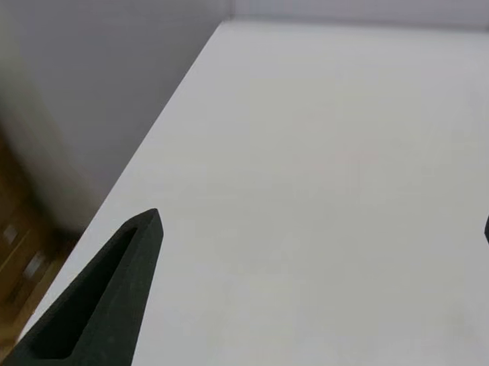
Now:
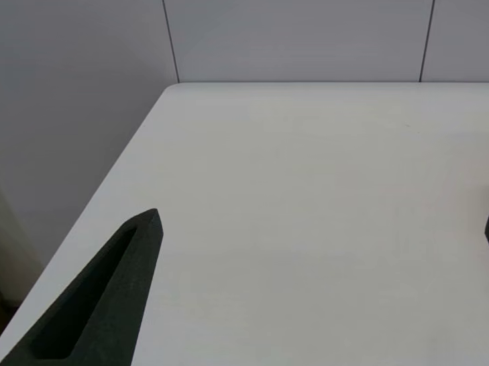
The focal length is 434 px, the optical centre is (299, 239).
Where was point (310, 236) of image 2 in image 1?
[357, 197]
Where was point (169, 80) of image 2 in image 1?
[223, 14]
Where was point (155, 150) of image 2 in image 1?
[206, 93]
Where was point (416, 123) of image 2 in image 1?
[481, 80]
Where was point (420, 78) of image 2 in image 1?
out of view
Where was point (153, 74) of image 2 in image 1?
[206, 9]
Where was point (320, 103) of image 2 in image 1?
[379, 51]
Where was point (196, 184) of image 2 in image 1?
[245, 132]
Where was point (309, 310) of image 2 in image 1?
[351, 274]
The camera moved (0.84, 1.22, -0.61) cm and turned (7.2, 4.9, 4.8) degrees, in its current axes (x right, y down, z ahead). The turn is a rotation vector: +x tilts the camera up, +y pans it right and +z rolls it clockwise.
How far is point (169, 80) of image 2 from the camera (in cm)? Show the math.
In image 1: (223, 14)
Lens distortion: small
Corrected for the turn = (223, 14) rotated by (-7.2, -4.9, -4.8) degrees = (173, 84)
Parallax in x = 173 − 169 = 4 px, too small to triangulate
Depth ≈ 71.3 cm
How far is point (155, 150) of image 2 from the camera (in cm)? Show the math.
In image 1: (206, 93)
Lens distortion: small
Corrected for the turn = (206, 93) rotated by (-7.2, -4.9, -4.8) degrees = (160, 159)
Parallax in y = 159 − 150 = 9 px, too small to triangulate
Depth ≈ 54.6 cm
